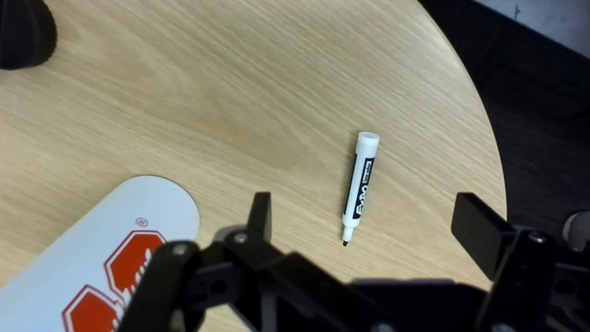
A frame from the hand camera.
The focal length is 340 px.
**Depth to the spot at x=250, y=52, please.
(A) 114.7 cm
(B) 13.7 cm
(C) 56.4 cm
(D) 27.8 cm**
(D) 27.8 cm

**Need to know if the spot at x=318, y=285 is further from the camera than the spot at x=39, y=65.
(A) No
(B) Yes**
(A) No

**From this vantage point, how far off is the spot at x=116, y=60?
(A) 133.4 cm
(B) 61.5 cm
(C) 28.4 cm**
(C) 28.4 cm

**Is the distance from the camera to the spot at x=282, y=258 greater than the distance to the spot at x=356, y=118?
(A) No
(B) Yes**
(A) No

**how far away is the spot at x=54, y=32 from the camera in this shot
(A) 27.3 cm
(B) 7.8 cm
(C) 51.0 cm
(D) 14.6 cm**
(A) 27.3 cm

